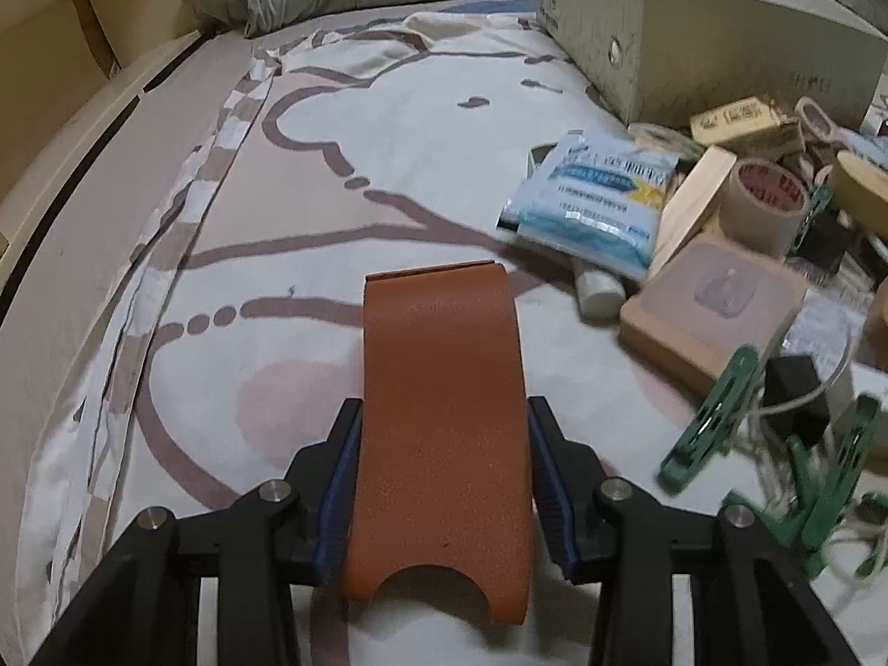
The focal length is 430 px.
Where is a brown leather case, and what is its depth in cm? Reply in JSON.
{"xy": [442, 479], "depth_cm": 9.1}
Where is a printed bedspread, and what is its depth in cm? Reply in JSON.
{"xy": [377, 147], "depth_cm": 25.5}
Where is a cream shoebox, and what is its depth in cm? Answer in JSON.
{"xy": [677, 29], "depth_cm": 19.7}
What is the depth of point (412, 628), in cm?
9.4
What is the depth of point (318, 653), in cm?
8.8
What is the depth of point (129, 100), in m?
0.447
